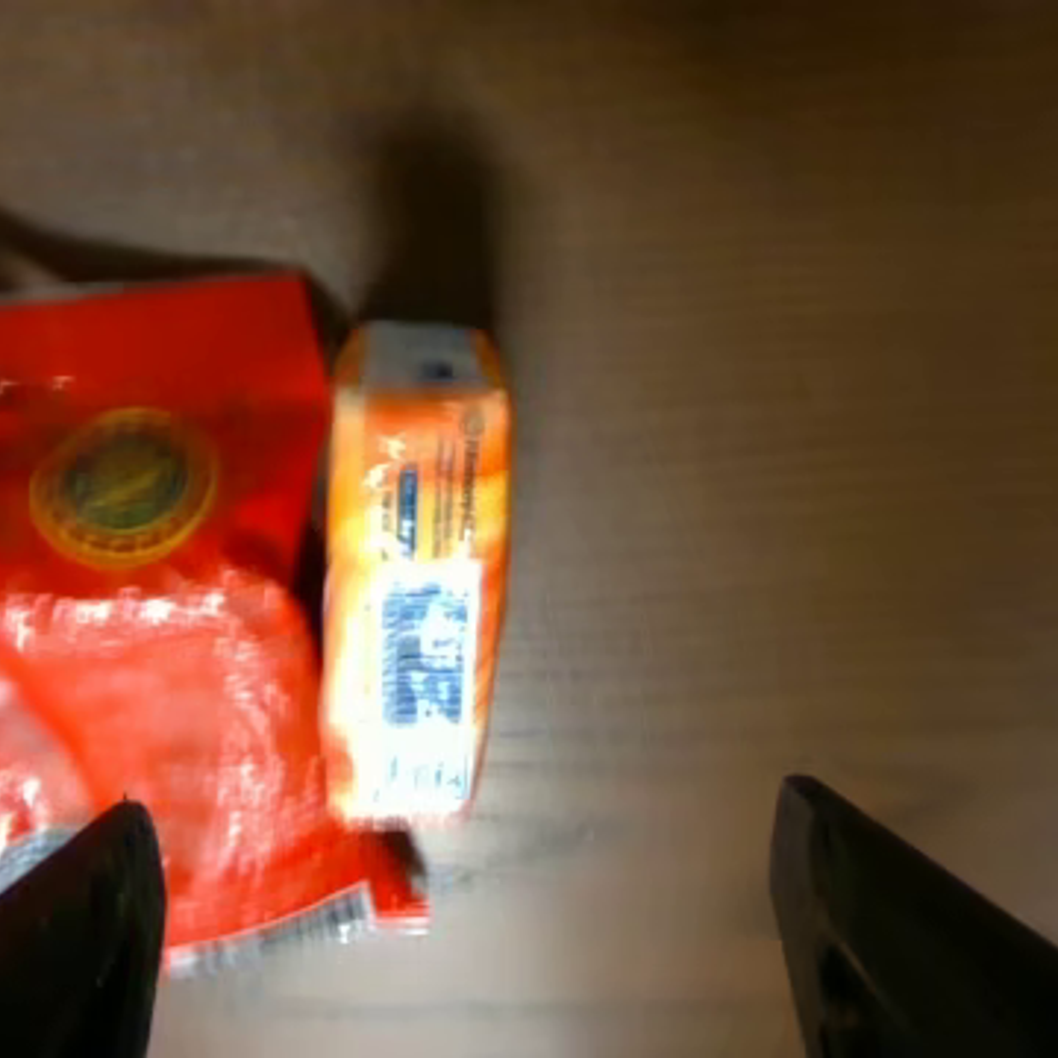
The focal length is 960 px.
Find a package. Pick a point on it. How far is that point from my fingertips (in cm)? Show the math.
Where the fingertips would meet: pixel (442, 875), depth ≈ 9.5 cm
Package: pixel (424, 409), depth ≈ 13.5 cm
Forward = object depth - fingertip depth = 13.5 - 9.5 = 4.0 cm
Right of the fingertips ≈ -0.3 cm
Down from the fingertips ≈ -5.1 cm
Straight-line distance = sqrt(forward^2 + right^2 + down^2) = sqrt(4.0^2 + (-0.3)^2 + (-5.1)^2) = 6.5 cm
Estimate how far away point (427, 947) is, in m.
0.24
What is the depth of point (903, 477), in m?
0.20
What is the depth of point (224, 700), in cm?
16.7
